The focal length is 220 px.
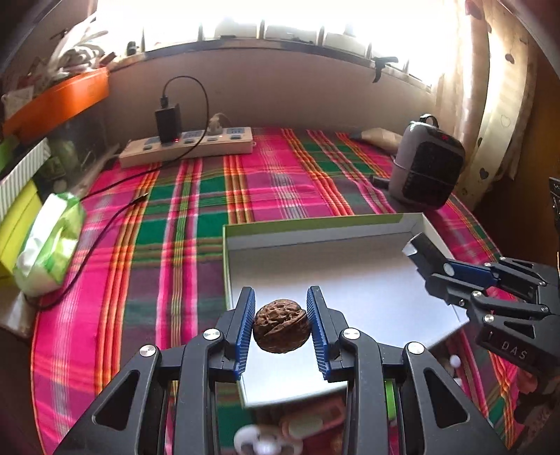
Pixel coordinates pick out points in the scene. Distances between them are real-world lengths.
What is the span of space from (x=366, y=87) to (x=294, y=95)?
0.203 meters

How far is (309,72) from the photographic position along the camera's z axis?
0.395 m

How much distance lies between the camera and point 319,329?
0.080 meters

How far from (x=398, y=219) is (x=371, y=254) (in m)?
0.057

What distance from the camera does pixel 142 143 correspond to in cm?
32.5

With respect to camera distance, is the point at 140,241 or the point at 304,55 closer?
the point at 140,241

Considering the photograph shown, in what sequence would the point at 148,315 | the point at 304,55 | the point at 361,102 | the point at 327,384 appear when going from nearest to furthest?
the point at 327,384, the point at 148,315, the point at 304,55, the point at 361,102

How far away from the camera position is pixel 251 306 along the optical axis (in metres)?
0.106

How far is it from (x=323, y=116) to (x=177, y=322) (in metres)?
0.534

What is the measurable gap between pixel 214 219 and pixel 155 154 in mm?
202

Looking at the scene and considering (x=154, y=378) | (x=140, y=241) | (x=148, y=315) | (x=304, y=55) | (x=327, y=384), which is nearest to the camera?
(x=154, y=378)

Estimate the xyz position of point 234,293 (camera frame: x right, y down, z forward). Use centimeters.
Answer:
(-3.9, 4.8, 17.9)

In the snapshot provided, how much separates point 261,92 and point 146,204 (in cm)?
36.0

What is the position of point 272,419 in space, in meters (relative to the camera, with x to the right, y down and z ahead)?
(-0.006, 0.130, 0.115)

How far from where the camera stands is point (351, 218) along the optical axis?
21.2cm

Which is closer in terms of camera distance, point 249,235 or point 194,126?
point 249,235

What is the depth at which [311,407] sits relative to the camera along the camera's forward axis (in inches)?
4.20

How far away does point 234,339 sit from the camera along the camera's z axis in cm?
7.3

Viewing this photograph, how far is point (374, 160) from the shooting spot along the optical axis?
40.4 cm

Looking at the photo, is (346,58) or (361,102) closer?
(346,58)

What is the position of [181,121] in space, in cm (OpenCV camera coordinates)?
(-23.0, -27.3, 41.5)

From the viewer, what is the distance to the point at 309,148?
1.304 feet

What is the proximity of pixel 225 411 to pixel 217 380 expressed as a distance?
0.091 m
